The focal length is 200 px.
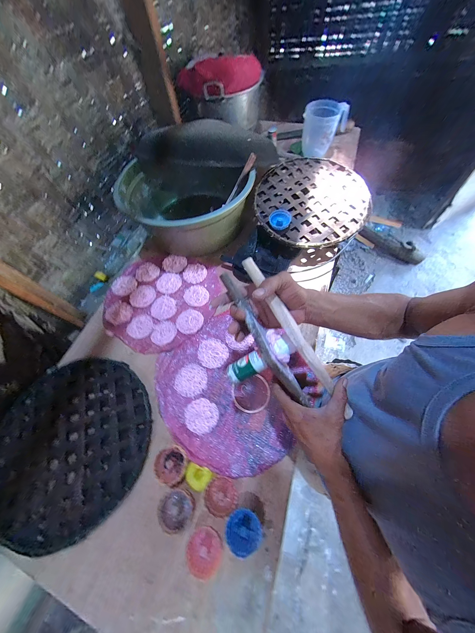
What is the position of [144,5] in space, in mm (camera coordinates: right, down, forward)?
(-250, -842, 553)

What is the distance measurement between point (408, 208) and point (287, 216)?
156.6 cm

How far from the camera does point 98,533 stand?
1.226 feet

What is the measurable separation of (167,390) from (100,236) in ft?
2.013

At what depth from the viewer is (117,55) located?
608mm

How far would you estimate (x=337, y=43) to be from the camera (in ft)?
3.353

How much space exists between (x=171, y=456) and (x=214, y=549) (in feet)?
0.536

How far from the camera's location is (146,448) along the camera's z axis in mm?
436

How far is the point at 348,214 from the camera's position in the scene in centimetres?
57.6

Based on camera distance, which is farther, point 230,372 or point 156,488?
point 156,488

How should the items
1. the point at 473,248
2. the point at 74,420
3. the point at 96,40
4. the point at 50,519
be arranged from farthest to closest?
the point at 473,248 > the point at 96,40 > the point at 74,420 > the point at 50,519

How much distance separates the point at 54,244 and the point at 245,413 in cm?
72.9

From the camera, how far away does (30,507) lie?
394 mm

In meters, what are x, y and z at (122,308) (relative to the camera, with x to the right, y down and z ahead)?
(-0.336, -0.025, 0.600)

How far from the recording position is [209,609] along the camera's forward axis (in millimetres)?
328

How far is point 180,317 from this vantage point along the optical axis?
0.579 meters

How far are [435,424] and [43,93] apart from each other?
0.961 meters

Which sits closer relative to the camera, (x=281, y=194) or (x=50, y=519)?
(x=50, y=519)

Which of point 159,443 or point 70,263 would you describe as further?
point 70,263

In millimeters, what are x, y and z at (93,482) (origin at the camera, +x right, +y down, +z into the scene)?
(-289, 335, 411)

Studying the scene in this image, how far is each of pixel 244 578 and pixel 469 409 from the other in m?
0.431

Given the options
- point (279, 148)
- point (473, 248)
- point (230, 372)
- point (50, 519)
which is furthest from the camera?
point (473, 248)

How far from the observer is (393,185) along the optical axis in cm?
147.1
